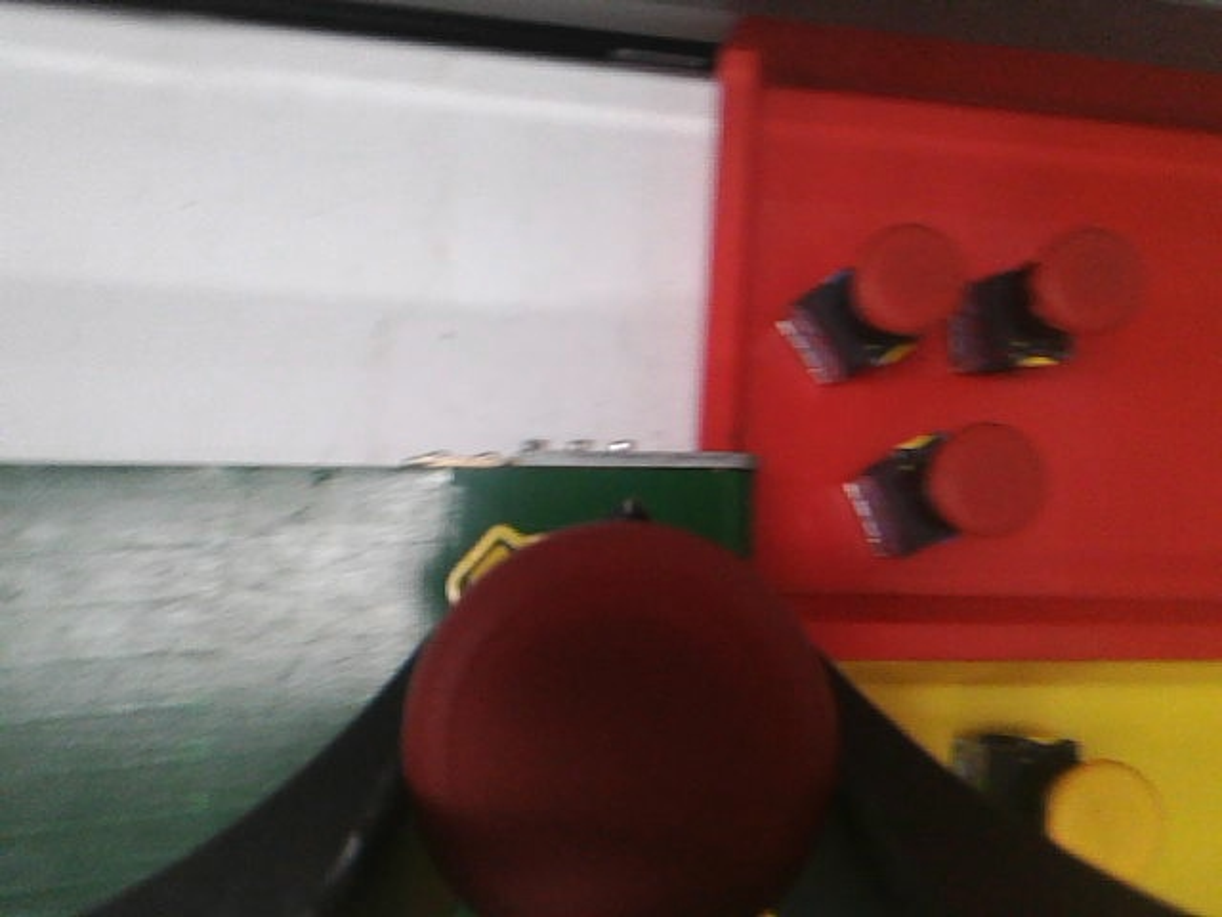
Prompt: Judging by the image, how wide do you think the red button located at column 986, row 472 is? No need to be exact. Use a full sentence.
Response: A grasp on the red button located at column 986, row 472 requires a jaw opening of about 4 centimeters.

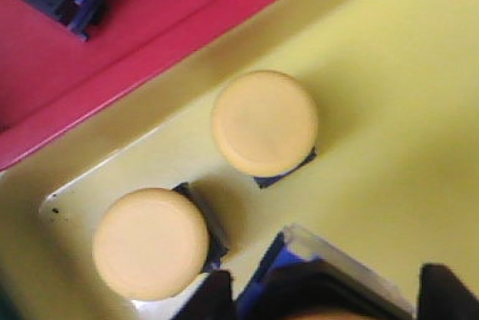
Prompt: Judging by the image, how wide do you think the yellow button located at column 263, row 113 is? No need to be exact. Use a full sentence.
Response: A grasp on the yellow button located at column 263, row 113 requires a jaw opening of about 4 centimeters.

